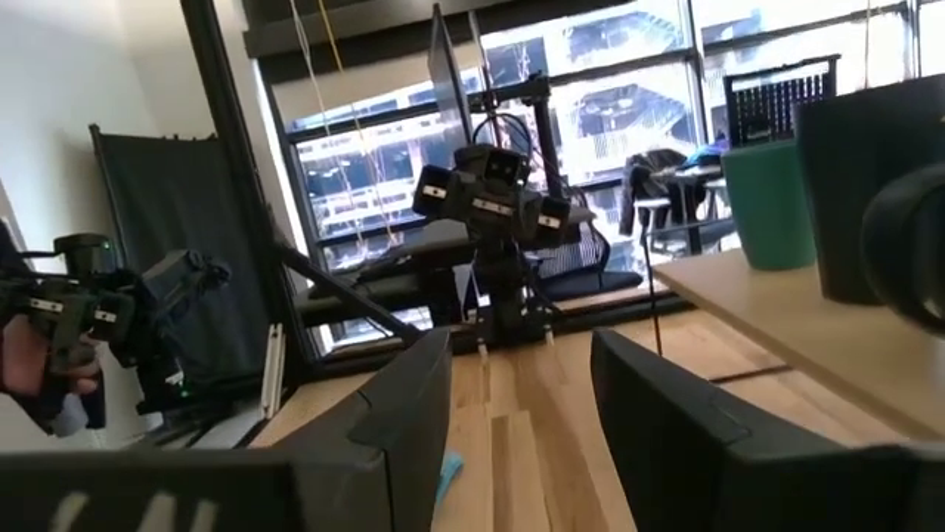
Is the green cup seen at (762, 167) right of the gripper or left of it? right
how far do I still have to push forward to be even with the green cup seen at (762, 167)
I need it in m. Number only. 0.288
